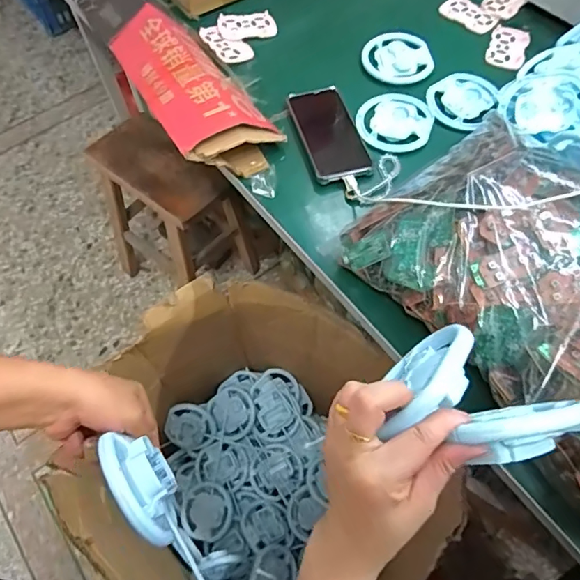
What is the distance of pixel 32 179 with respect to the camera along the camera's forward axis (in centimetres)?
160.6

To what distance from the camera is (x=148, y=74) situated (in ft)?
2.161

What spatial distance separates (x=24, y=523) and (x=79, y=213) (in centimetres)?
87.6

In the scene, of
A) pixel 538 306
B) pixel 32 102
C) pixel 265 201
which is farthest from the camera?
pixel 32 102

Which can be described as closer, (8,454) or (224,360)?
(224,360)

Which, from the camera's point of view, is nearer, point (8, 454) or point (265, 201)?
point (265, 201)

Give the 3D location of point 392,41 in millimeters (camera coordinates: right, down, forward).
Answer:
(158, -385, 769)

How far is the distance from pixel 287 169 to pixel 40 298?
1.044m

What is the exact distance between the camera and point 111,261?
147.4 cm

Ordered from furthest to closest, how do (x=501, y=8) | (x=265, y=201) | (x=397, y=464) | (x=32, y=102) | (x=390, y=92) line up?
(x=32, y=102) > (x=501, y=8) > (x=390, y=92) > (x=265, y=201) > (x=397, y=464)

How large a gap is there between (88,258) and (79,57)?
94.3 centimetres

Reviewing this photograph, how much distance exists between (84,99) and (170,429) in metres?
1.338

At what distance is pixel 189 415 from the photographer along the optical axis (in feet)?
3.189

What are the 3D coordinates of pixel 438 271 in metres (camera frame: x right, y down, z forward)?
(0.147, -0.018, 0.490)

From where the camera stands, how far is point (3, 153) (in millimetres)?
1642

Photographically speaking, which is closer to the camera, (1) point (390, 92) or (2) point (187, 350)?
(1) point (390, 92)

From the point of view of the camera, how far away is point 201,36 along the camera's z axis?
0.767 metres

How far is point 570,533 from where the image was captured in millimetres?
469

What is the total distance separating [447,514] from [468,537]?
2.215 ft

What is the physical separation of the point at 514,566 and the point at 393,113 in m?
1.022

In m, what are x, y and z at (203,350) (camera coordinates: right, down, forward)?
(-0.156, 0.111, 0.901)

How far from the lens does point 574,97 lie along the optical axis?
62.1cm

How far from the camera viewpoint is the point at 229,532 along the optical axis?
3.033ft
